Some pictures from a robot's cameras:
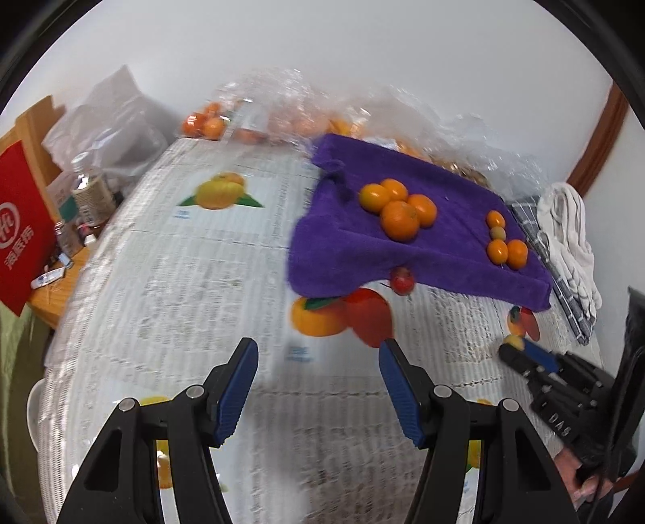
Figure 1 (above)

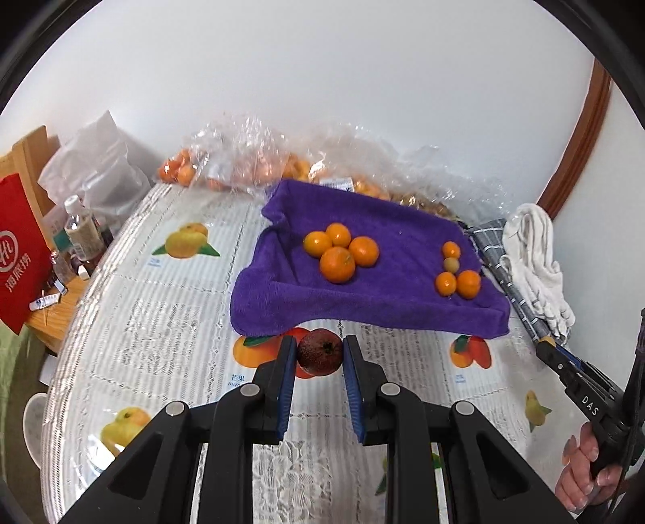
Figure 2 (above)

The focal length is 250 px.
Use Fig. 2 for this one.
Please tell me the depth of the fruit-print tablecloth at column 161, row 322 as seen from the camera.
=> Somewhere near 20.6 cm.
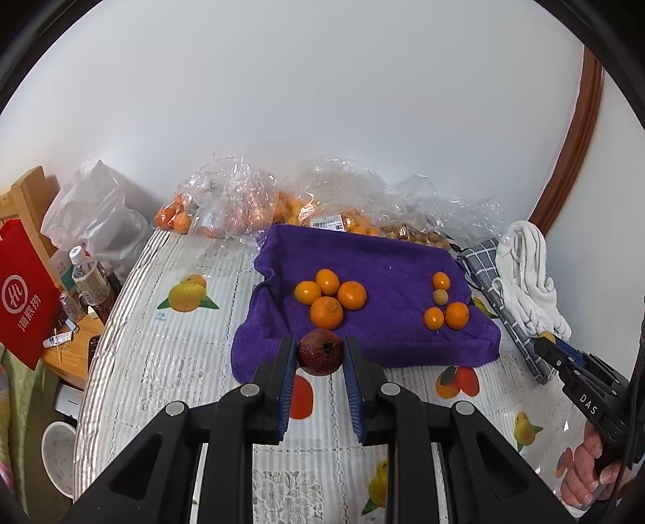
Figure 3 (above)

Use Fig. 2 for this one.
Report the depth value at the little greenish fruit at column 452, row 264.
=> I'd say 34.4 cm.
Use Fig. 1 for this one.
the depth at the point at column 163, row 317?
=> 15.2 cm.
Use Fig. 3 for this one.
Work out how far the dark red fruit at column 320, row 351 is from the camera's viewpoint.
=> That's 11.1 cm.
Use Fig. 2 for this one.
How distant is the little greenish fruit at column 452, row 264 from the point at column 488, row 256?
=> approx 13.8 cm
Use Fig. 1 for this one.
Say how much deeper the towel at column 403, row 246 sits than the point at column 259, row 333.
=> The towel at column 403, row 246 is farther by 2.8 cm.
